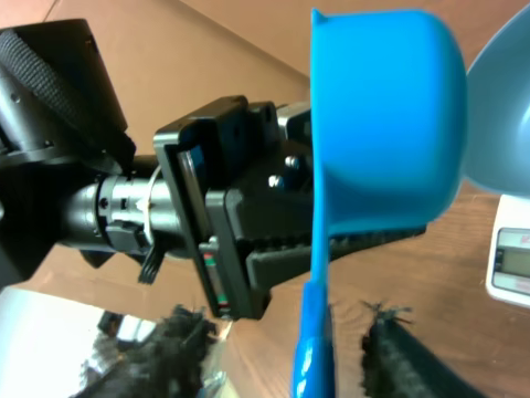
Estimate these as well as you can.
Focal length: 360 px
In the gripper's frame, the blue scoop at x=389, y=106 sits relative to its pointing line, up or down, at 5.3 cm up.
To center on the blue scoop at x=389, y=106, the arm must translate right.
